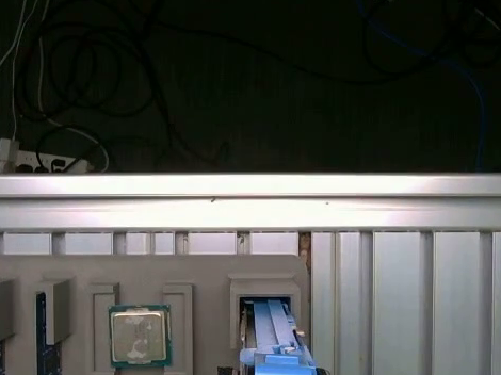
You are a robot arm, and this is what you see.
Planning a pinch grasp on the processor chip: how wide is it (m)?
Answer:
0.036 m.
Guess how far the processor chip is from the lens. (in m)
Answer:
0.252 m.
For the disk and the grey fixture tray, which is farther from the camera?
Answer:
The grey fixture tray.
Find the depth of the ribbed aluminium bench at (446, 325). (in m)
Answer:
0.276 m.
